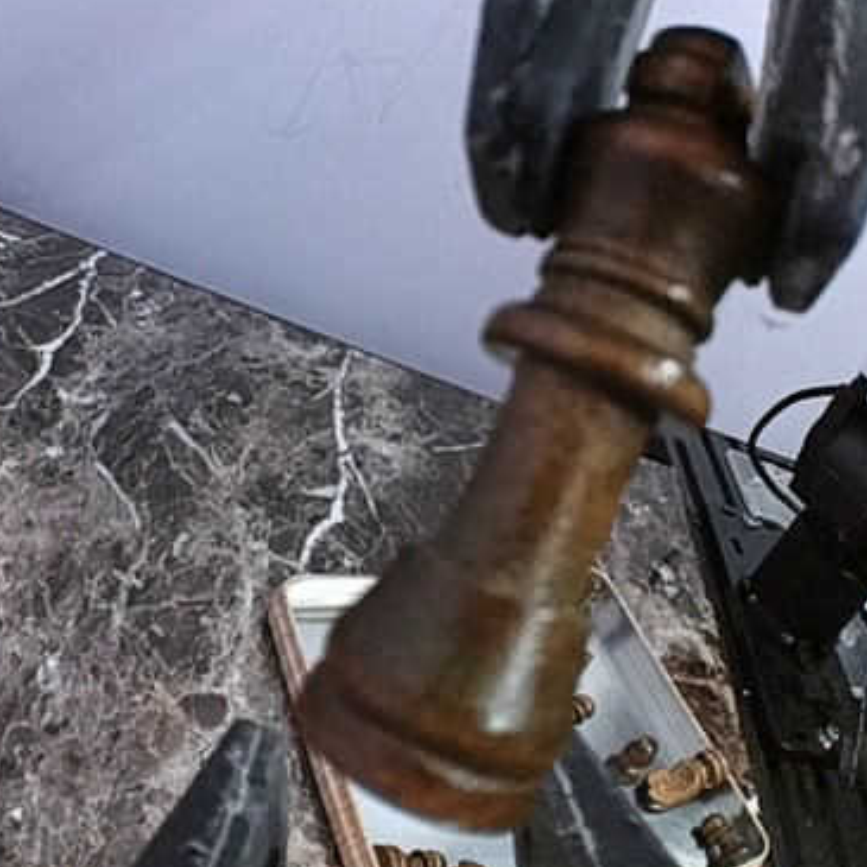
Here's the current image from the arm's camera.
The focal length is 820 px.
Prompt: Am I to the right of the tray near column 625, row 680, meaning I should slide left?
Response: No

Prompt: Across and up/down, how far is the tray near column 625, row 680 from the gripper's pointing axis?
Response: Shift 10.8 cm to the right and 20.0 cm down.

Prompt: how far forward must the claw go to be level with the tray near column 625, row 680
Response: Roughly 17.8 cm ahead of the tips.

